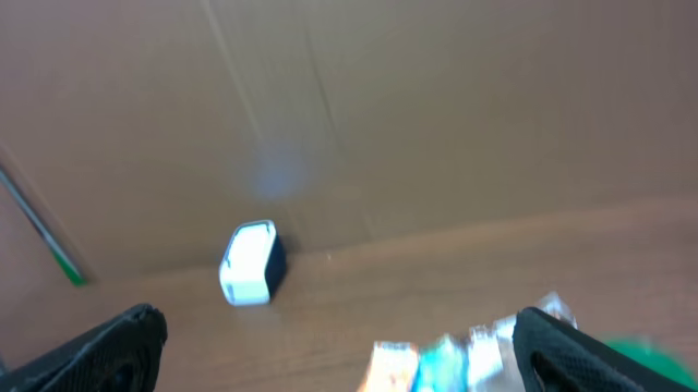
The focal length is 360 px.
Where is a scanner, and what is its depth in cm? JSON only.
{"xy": [252, 265], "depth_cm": 60.0}
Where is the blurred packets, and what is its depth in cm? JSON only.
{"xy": [458, 359], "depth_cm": 34.3}
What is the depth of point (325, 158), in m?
0.63
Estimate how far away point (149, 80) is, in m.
0.63
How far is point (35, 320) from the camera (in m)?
0.82
